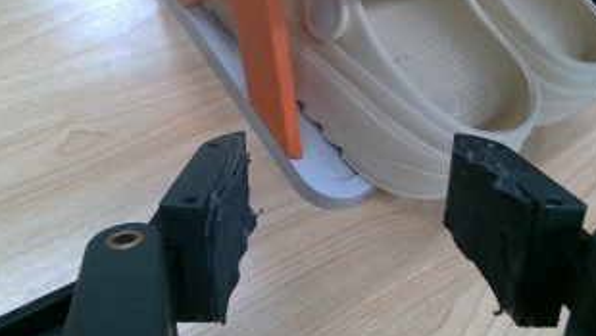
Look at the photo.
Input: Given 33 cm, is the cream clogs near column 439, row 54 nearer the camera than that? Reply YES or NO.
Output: YES
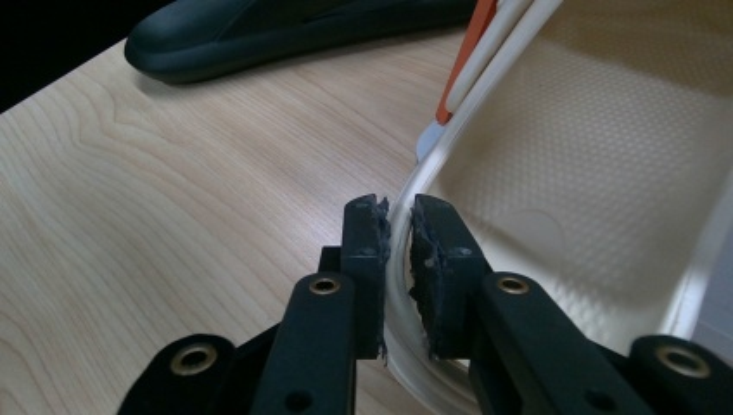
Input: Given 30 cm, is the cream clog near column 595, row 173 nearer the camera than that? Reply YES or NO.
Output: YES
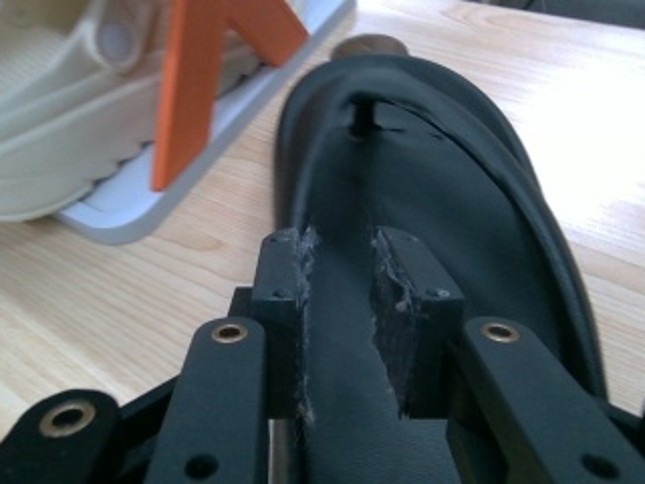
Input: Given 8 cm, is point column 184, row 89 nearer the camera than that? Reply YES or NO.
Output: NO
